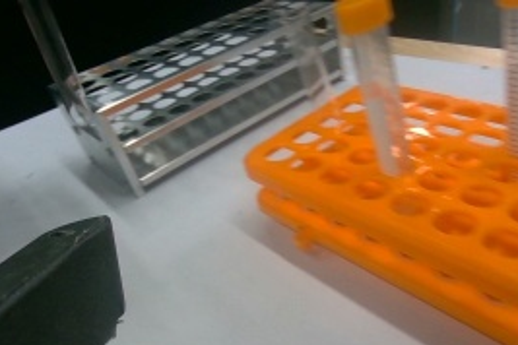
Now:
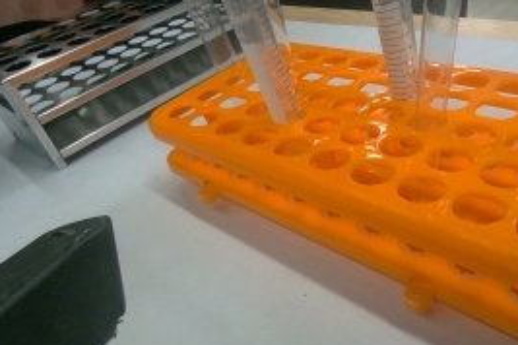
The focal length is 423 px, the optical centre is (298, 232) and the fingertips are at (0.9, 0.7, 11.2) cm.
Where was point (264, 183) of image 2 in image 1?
[366, 233]
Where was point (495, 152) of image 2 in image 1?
out of view
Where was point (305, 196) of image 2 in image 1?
[411, 252]
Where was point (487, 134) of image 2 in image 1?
out of view
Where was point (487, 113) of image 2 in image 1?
out of view
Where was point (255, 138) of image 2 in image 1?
[351, 185]
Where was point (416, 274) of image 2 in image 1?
out of view
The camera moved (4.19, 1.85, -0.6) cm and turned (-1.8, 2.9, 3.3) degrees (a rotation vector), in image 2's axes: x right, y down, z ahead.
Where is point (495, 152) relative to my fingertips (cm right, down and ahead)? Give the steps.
In image 1: out of view, so can't triangulate
Depth by eye ≈ 17.0 cm
Right of the camera = (x − centre x) × depth ÷ focal length = (495 − 298) × 17.0 ÷ 423 = 7.9 cm
Down from the camera = (y − centre y) × depth ÷ focal length = (152 − 232) × 17.0 ÷ 423 = -3.2 cm
Offset = (right, down, depth) − fingertips = (7.9, -3.2, 17.0) − (0.9, 0.7, 11.2) = (7.0, -3.9, 5.8) cm
Would closing now pinch that exact spot? no
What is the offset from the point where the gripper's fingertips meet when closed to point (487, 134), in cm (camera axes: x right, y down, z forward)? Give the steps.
In image 1: out of view, so can't triangulate
Depth by eye ≈ 18.5 cm
Right of the camera = (x − centre x) × depth ÷ focal length = (487 − 298) × 18.5 ÷ 423 = 8.3 cm
Down from the camera = (y − centre y) × depth ÷ focal length = (134 − 232) × 18.5 ÷ 423 = -4.3 cm
Offset = (right, down, depth) − fingertips = (8.3, -4.3, 18.5) − (0.9, 0.7, 11.2) = (7.4, -5.0, 7.3) cm
Would closing now pinch that exact spot? no
